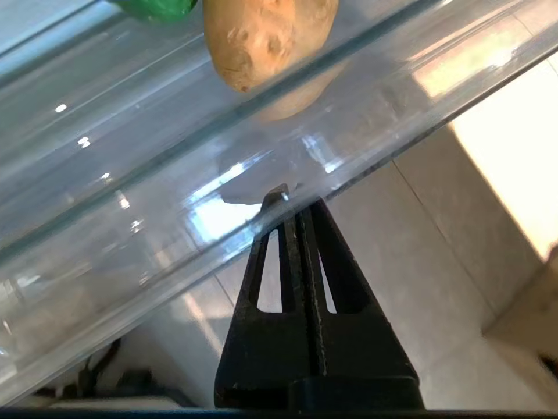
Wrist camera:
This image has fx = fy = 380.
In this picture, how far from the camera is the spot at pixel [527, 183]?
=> The estimated depth of the spot at pixel [527, 183] from the camera is 110.2 centimeters.
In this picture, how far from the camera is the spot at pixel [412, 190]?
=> The estimated depth of the spot at pixel [412, 190] from the camera is 106.2 centimeters.
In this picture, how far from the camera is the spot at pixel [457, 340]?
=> The estimated depth of the spot at pixel [457, 340] from the camera is 103.8 centimeters.
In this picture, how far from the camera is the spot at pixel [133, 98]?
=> The estimated depth of the spot at pixel [133, 98] from the camera is 22.1 centimeters.
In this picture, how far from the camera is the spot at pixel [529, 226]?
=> The estimated depth of the spot at pixel [529, 226] from the camera is 109.0 centimeters.
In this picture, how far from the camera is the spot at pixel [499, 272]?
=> The estimated depth of the spot at pixel [499, 272] from the camera is 106.5 centimeters.
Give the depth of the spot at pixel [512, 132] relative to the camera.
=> The depth of the spot at pixel [512, 132] is 111.3 centimeters.
